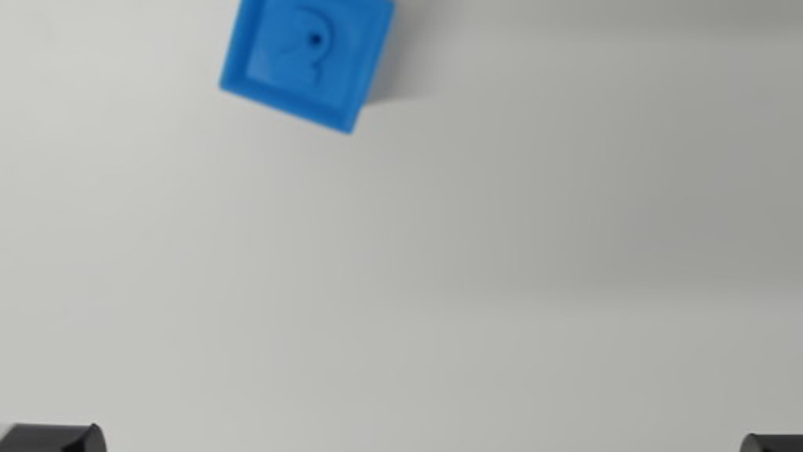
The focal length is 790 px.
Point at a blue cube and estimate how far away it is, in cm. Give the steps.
Position in the image: (309, 35)
Edge pixels: (239, 15), (376, 61)
Size in pixels = sqrt((376 - 239)^2 + (61 - 15)^2) = 145 px
Physical size ≈ 5.3 cm
Distance from the camera = focal length * physical size / size in pixels = 790 * 5.3 / 145 = 28.9 cm
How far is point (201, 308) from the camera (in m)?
0.388
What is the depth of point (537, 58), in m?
0.354
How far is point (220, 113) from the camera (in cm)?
35.7
